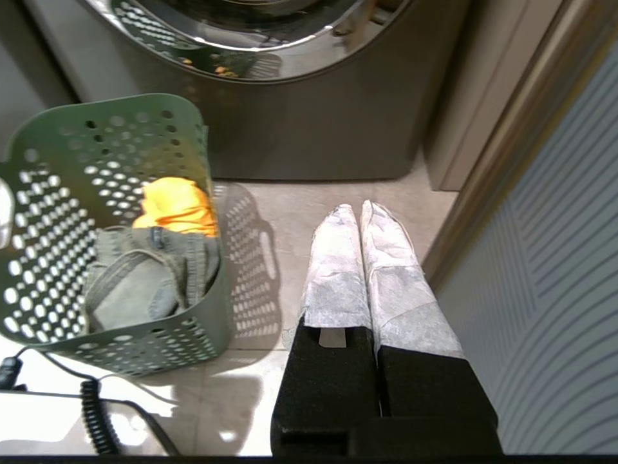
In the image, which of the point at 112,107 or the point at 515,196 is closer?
the point at 515,196

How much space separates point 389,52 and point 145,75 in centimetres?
41.2

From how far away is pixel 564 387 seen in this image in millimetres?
312

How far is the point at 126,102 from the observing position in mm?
665

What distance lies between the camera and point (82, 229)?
2.442 feet

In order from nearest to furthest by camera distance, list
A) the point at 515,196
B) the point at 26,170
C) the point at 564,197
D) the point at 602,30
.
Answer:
the point at 602,30 < the point at 564,197 < the point at 515,196 < the point at 26,170

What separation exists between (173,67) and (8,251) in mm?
371

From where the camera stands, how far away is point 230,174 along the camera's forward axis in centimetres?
93.0

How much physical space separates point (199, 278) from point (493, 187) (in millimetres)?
482

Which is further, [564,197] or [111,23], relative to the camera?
[111,23]

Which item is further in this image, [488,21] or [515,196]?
[488,21]

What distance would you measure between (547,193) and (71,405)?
0.750m

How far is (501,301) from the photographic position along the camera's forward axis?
413mm

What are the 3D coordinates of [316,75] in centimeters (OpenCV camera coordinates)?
(1.3, -26.1, 68.8)

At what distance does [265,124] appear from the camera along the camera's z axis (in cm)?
79.3

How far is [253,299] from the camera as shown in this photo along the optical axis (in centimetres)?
81.5

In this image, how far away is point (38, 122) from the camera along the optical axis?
63.3cm

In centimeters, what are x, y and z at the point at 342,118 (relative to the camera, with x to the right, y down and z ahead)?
(6.3, -21.4, 77.8)

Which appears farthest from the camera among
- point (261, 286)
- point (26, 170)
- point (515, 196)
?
point (261, 286)

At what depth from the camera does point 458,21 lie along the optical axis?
2.079 ft

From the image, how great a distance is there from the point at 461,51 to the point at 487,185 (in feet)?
1.311

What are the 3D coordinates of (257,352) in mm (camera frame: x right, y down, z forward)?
(-93, 219, 762)

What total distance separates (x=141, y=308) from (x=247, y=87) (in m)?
0.408
